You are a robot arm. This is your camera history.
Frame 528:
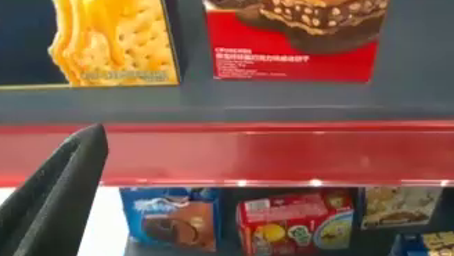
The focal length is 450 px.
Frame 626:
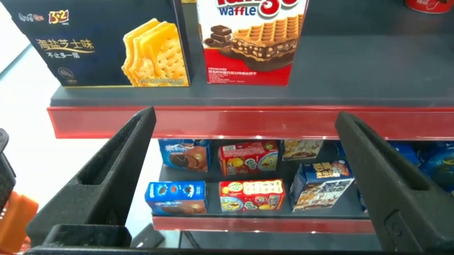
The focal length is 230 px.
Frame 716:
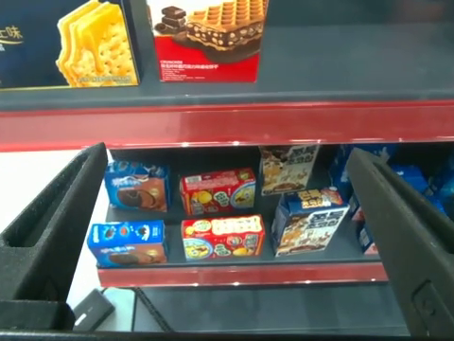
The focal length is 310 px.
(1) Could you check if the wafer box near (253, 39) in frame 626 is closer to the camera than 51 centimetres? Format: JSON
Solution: {"result": true}
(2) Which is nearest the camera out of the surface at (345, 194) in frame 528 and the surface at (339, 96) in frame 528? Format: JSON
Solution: {"result": "surface at (339, 96) in frame 528"}
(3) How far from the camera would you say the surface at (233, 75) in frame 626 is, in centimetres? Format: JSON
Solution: {"result_cm": 24.4}
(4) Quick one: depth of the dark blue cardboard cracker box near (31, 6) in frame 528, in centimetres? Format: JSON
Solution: {"result_cm": 23.3}
